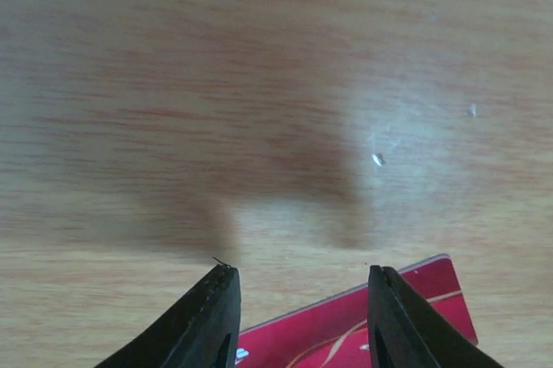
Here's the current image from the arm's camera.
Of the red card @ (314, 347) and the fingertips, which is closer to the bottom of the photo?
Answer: the red card @ (314, 347)
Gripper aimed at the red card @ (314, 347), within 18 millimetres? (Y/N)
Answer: N
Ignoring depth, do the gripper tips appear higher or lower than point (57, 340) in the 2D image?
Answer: higher
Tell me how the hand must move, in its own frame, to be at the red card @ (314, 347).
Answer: right: 4 millimetres / down: 42 millimetres / forward: 15 millimetres
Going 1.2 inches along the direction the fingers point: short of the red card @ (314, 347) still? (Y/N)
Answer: N
